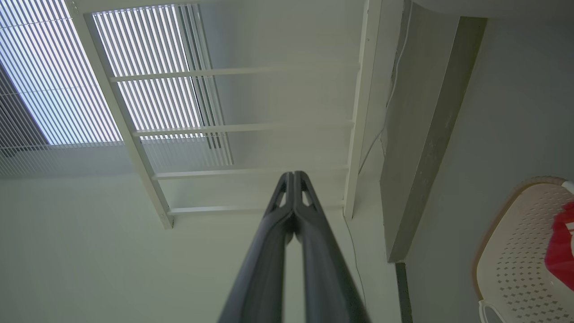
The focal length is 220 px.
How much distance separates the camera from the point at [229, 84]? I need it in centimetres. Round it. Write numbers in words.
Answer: ninety-one centimetres
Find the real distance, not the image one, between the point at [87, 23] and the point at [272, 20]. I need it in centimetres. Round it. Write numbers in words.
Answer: fifty-eight centimetres
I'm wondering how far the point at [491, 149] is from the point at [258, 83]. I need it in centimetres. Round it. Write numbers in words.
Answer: seventy-nine centimetres
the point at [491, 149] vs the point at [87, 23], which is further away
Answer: the point at [87, 23]
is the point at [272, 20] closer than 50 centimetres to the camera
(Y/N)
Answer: N
